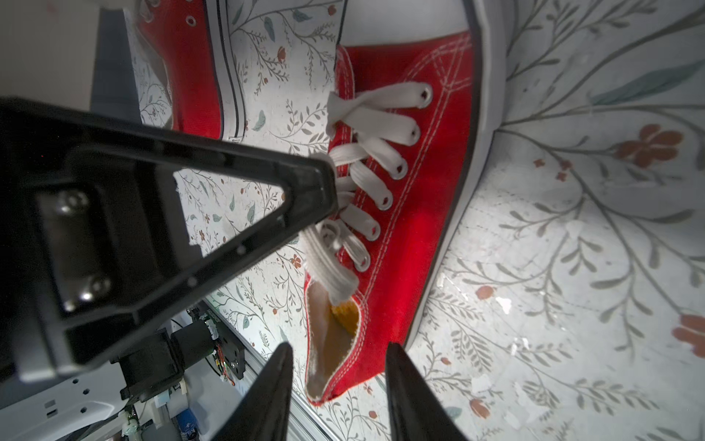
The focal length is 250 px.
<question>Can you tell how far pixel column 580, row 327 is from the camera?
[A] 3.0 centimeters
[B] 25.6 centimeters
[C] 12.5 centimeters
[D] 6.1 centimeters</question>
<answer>C</answer>
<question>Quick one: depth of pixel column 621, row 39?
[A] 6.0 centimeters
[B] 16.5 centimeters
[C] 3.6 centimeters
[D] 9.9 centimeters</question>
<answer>D</answer>
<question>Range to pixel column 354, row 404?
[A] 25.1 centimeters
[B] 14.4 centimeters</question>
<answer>A</answer>
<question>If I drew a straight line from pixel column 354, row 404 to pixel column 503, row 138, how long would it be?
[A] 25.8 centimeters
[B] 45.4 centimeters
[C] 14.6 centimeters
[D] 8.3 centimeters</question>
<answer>A</answer>
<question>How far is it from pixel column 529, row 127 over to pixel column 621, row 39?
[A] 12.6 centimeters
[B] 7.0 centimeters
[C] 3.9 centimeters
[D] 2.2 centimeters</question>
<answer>C</answer>
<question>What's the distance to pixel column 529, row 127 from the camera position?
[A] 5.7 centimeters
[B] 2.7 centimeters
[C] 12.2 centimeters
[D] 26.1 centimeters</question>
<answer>C</answer>
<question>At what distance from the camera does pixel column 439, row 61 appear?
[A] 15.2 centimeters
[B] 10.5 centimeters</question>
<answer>B</answer>
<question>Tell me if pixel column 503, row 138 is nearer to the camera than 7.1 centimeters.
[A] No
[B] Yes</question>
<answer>A</answer>
